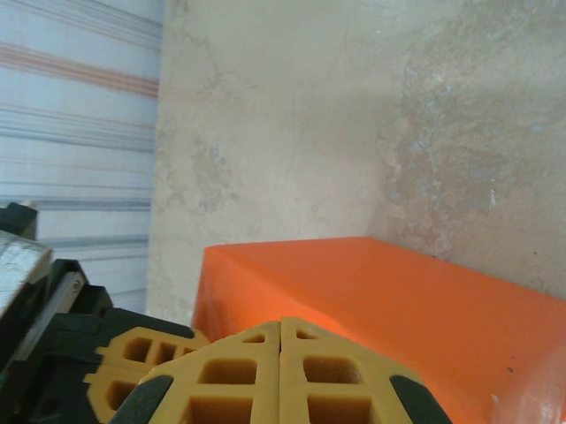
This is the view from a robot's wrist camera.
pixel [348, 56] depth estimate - 303 mm
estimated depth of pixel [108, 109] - 618 mm
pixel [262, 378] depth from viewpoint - 64 mm
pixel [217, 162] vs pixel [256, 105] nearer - pixel [256, 105]
